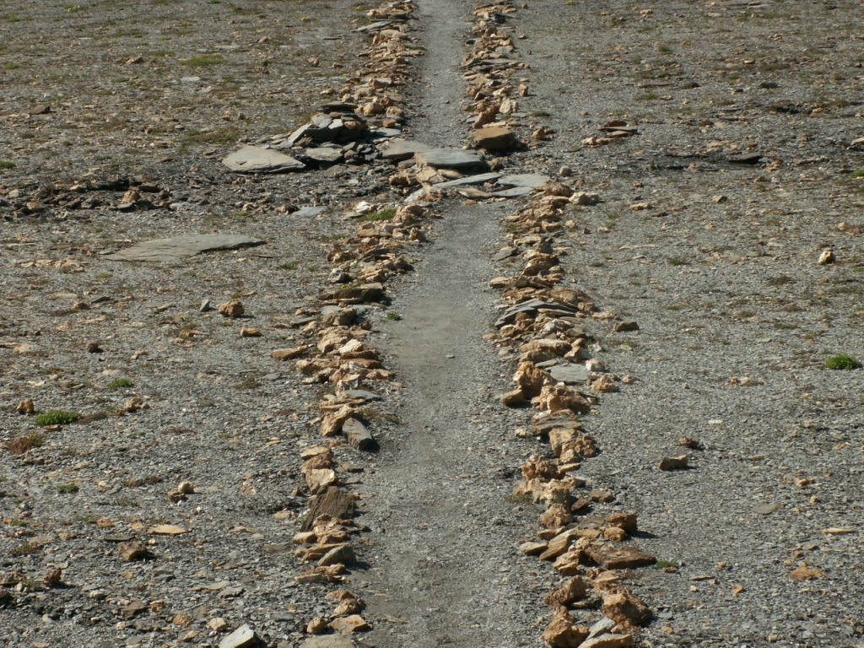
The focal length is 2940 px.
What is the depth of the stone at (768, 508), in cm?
1481.9
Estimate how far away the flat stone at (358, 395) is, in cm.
1704.1
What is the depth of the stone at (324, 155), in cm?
2587.3
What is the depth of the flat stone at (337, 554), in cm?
1390.7
